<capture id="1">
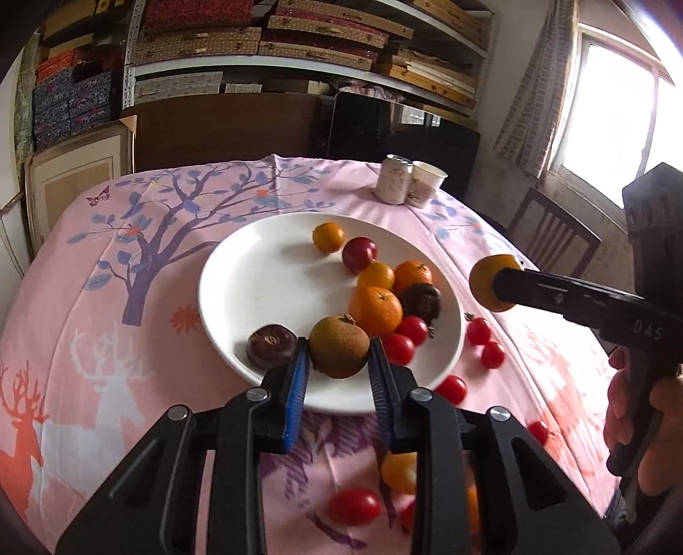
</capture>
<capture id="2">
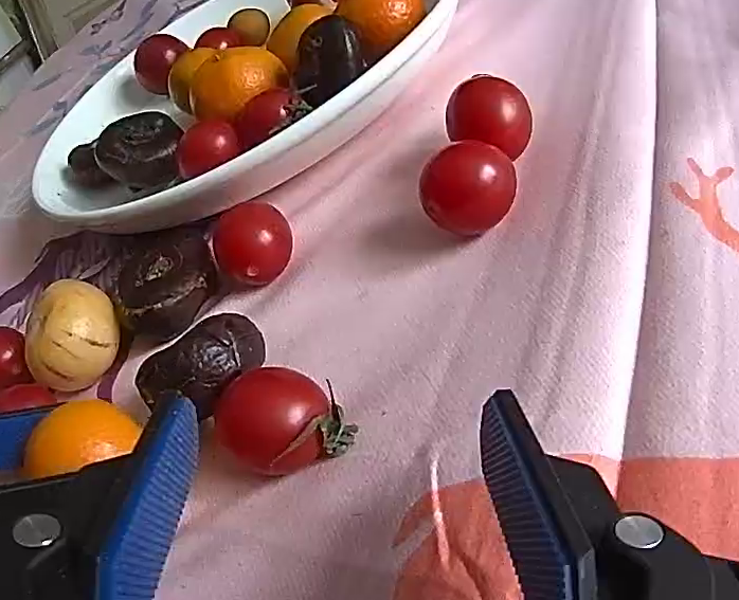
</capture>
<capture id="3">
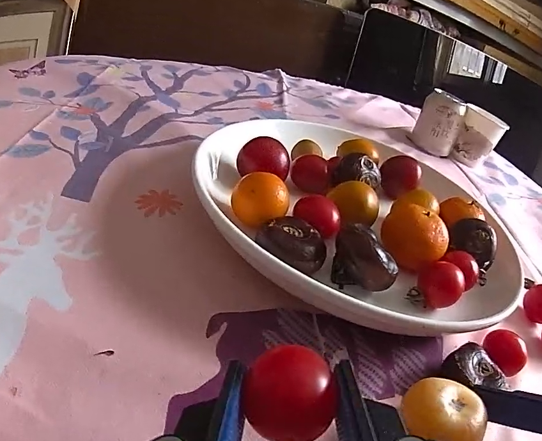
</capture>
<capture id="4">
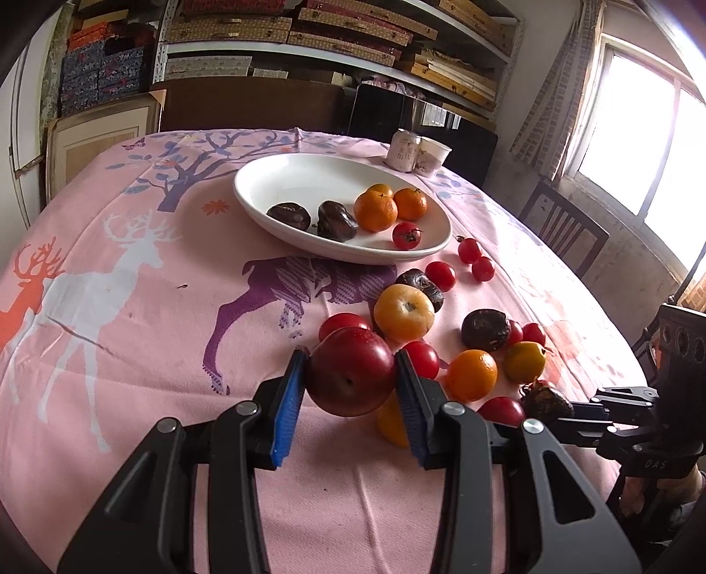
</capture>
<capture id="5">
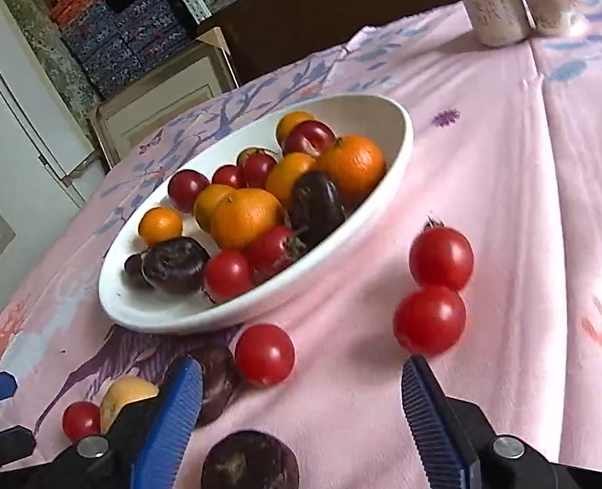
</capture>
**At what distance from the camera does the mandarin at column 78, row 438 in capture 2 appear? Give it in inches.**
Roughly 6.5 inches from the viewpoint.

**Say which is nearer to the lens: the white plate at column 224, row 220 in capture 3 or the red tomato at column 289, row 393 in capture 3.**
The red tomato.

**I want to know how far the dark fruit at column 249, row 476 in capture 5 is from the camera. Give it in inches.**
Estimated at 5.5 inches.

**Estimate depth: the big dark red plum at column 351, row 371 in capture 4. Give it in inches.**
4.0 inches or so.

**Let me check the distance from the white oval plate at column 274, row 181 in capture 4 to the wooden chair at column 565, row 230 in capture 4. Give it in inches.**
Straight line: 39.6 inches.

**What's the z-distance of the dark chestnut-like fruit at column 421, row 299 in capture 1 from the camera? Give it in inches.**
Looks like 9.5 inches.

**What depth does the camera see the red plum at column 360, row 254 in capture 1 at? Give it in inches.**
11.1 inches or so.

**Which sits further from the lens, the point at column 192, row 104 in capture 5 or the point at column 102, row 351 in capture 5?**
Farther: the point at column 192, row 104 in capture 5

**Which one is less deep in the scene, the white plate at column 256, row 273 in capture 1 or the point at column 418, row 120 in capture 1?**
Going with the white plate at column 256, row 273 in capture 1.

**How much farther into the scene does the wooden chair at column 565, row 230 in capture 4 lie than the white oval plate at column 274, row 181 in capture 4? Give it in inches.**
About 17.3 inches.

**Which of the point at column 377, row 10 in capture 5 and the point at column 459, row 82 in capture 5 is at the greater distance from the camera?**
My answer is the point at column 377, row 10 in capture 5.

